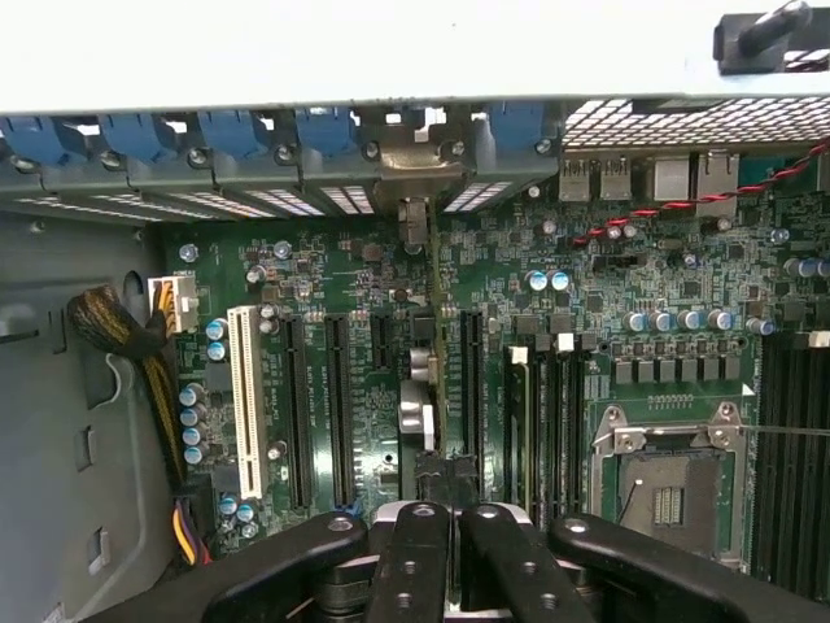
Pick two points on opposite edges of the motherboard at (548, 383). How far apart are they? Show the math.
Physical size: about 30.1 cm
Edge pixels: (180, 383), (820, 383)
Size in pixels = 820 - 180 = 640 px
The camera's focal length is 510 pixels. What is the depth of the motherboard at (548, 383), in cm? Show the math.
Depth = focal length * physical size / size in pixels = 510 * 30.1 / 640 = 24.0 cm
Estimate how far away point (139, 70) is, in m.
0.077
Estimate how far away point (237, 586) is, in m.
0.075
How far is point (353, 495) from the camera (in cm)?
24.0
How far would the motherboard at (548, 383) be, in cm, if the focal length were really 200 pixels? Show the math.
Depth = focal length * physical size / size in pixels = 200 * 30.1 / 640 = 9.4 cm
